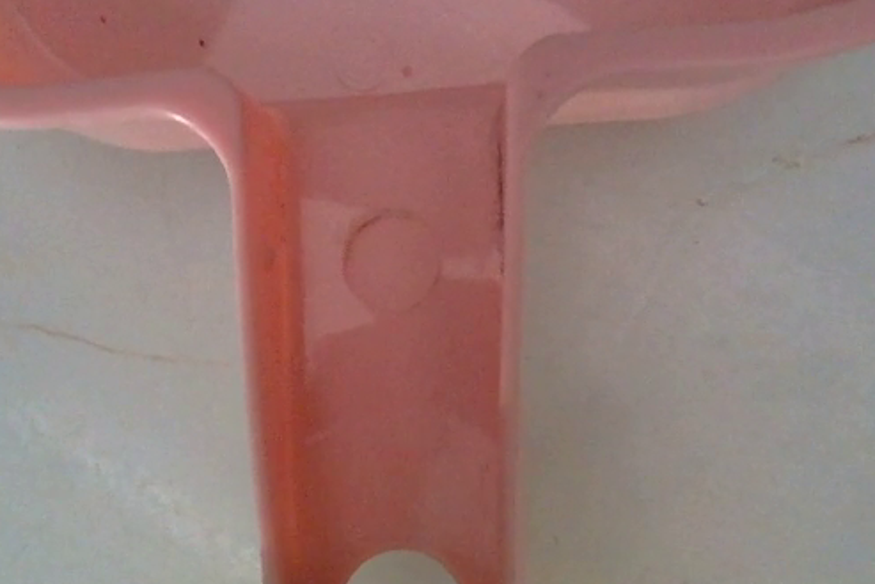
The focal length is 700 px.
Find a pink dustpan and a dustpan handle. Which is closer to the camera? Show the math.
Pink dustpan: pixel (6, 43), depth ≈ 9.5 cm
Dustpan handle: pixel (377, 229), depth ≈ 7.1 cm
Comparison: 7.1 < 9.5
Closer to the camera: dustpan handle
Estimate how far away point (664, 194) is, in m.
0.10
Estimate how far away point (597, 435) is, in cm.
10.5
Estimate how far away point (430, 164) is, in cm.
6.9
